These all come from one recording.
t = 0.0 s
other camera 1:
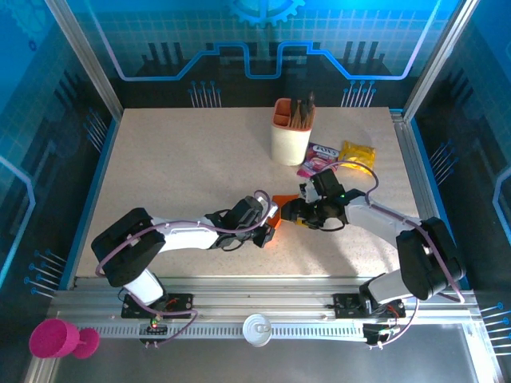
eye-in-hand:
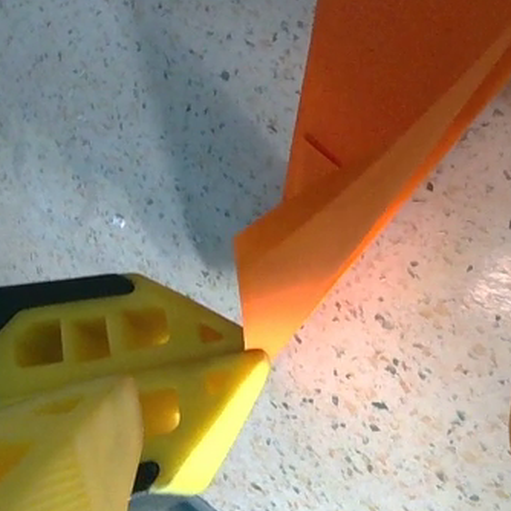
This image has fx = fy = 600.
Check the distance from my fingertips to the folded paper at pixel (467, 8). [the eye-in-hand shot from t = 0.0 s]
8.7 cm

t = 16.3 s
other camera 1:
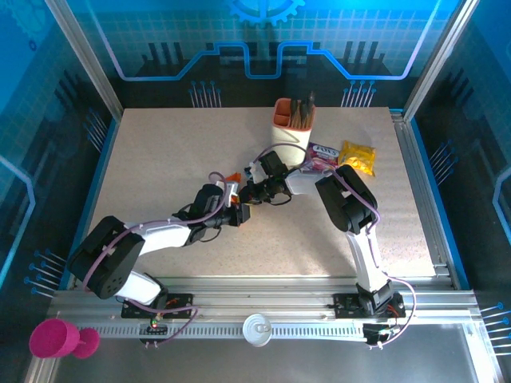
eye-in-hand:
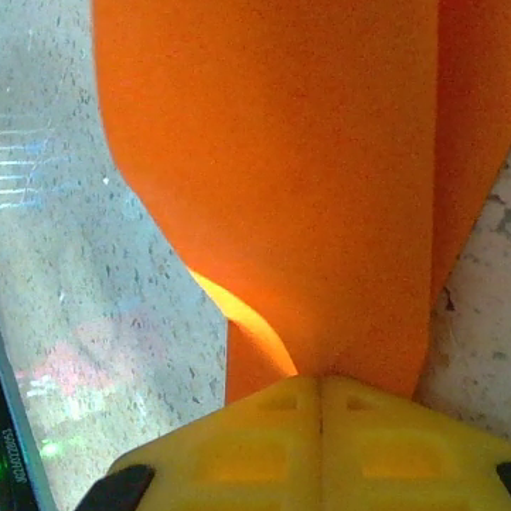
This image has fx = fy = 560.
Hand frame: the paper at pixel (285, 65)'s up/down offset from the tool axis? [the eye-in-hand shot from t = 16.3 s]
5.3 cm up

